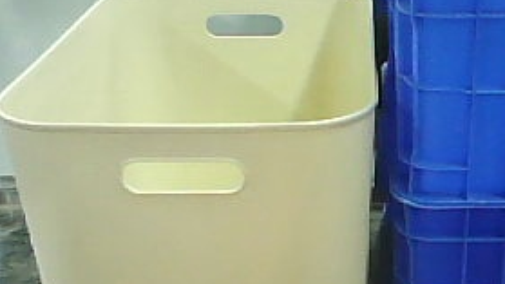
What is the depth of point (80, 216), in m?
0.583
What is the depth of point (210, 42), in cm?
89.3
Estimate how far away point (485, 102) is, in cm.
57.9
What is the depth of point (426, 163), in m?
0.603
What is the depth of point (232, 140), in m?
0.556
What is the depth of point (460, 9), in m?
0.553
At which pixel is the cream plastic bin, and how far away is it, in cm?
(196, 172), 94.8 cm
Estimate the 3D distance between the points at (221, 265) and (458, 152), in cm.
17.7
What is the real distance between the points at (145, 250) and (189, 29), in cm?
36.0
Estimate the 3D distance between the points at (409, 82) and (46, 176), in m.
0.245
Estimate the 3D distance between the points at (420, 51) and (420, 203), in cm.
10.4
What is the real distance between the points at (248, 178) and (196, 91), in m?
0.369
